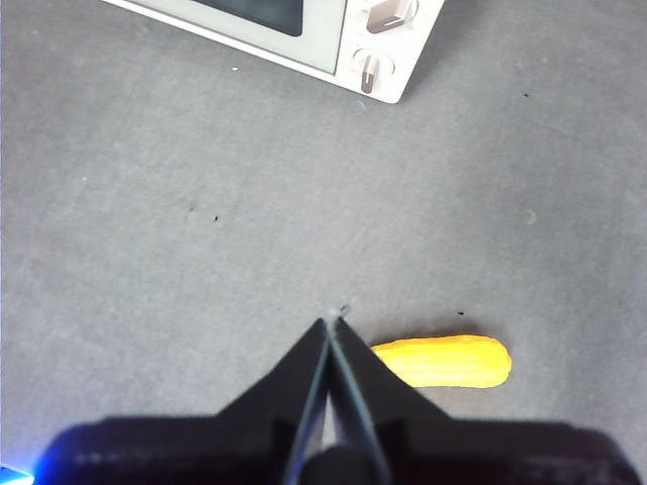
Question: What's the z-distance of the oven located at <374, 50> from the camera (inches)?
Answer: Looking through the camera, the oven located at <374, 50> is about 14.5 in away.

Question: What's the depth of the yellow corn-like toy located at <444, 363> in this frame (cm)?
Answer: Along the camera's viewing axis, the yellow corn-like toy located at <444, 363> is 38.6 cm out.

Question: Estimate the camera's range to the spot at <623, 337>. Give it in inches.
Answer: The spot at <623, 337> is at a depth of 17.5 in.

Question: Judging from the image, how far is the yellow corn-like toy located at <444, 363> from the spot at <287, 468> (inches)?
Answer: The 3D distance between the yellow corn-like toy located at <444, 363> and the spot at <287, 468> comes to 13.3 in.

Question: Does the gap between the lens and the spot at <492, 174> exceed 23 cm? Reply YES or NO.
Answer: YES

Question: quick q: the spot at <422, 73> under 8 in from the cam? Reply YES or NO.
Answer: NO

